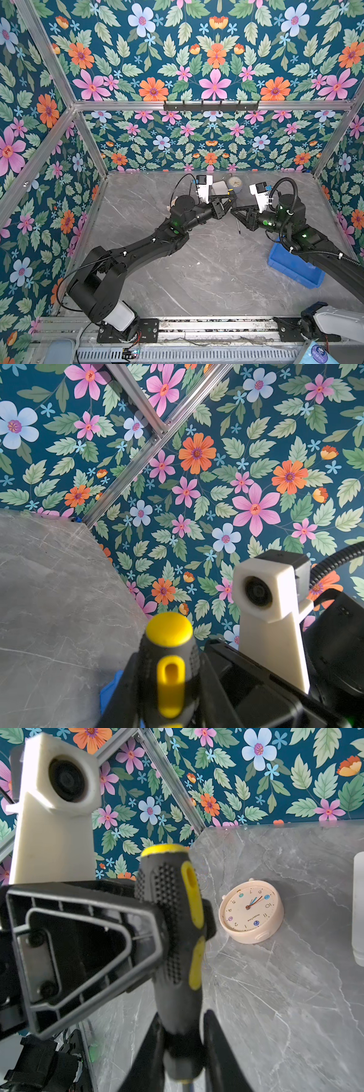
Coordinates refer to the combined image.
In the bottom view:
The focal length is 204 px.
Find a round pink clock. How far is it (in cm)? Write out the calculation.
Position in the image: (250, 912)
Edges: (235, 887), (269, 938)
Size in pixels = √((269 - 235)² + (938 - 887)²) = 61 px
True size ≈ 12.9 cm
Distance from the camera = focal length × true size / size in pixels = 204 × 12.9 / 61 = 43.1 cm
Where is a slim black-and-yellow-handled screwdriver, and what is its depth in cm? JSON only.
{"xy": [172, 879], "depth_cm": 6.8}
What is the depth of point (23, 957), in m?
0.09
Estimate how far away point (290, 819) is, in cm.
55.2
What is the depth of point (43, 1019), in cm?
9.0
